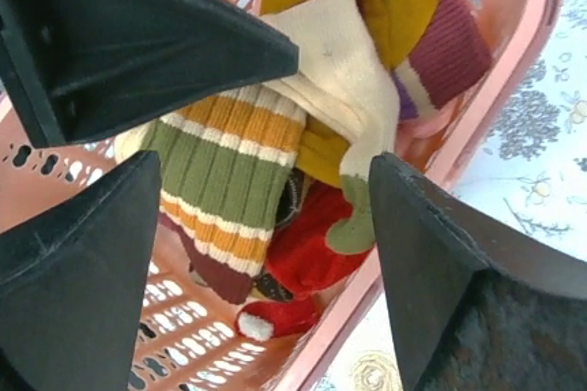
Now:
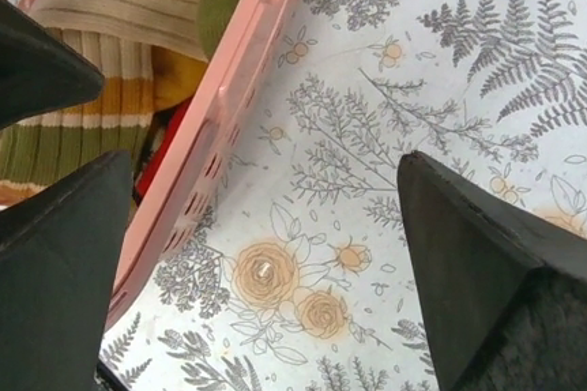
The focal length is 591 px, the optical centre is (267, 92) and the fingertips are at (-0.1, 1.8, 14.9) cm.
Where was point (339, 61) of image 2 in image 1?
[485, 187]
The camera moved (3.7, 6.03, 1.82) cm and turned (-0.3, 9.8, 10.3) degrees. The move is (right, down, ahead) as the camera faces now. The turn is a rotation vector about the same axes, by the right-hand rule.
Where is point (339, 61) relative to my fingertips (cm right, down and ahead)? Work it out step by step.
Match in image 1: (485, 187)
Lens distortion: small
With the camera's turn undone = (485, 187) rotated by (0.3, -9.8, -10.3) degrees = (389, 150)
Parallax in y = 150 − 61 = 89 px
Pixels from centre = 150 − 92 = 58 px
Depth = (focal length × move down − pixels from centre × move ahead) ÷ parallax = (591 × 6.03 − 58 × 1.82) ÷ 89 = (3563.73 − 105.56) ÷ 89 = 3458.17 ÷ 89 = 38.9 cm
Right of the camera = (x − centre x) × depth ÷ focal length = (339 − 267) × 38.9 ÷ 591 = 4.7 cm
Down from the camera = (y − centre y) × depth ÷ focal length = (61 − 92) × 38.9 ÷ 591 = -2.0 cm
From the fingertips = (right, down, depth) − fingertips = (4.7, -2.0, 38.9) − (-0.1, 1.8, 14.9) = (4.8, -3.8, 24.0) cm
Between the fingers? no
